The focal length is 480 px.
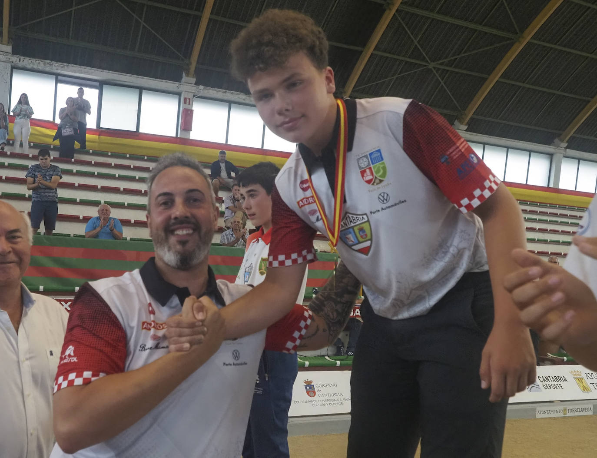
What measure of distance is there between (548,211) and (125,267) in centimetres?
1351

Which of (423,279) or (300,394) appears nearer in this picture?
(423,279)

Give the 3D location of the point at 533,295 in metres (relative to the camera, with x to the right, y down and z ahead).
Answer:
(0.43, 0.12, 0.88)

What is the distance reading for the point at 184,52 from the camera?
46.8ft

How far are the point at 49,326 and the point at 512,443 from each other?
12.5ft

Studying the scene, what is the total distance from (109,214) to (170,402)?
5.84 m

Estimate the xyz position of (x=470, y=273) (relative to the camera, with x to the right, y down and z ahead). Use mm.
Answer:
(495, 127, 1383)

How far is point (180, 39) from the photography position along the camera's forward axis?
13922 mm

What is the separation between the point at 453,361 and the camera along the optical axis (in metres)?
1.33

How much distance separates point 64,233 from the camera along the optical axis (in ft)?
26.1

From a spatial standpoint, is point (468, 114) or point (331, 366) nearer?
point (331, 366)

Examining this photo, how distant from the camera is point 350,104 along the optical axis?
4.75 feet

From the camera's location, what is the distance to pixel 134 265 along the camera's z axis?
18.1 feet

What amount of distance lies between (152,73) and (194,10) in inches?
93.1

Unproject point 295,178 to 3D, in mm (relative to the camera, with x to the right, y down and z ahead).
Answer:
(-11, -164, 1557)

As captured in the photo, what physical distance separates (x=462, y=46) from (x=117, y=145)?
1088 cm

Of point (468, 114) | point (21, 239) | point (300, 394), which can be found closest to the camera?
point (21, 239)

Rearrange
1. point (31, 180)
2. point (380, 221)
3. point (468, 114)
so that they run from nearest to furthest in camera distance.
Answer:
point (380, 221) → point (31, 180) → point (468, 114)

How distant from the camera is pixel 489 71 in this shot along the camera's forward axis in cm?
1568

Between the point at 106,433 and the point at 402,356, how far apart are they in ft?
2.83

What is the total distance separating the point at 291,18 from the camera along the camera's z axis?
4.77 feet

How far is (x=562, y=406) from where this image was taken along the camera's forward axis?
5117mm
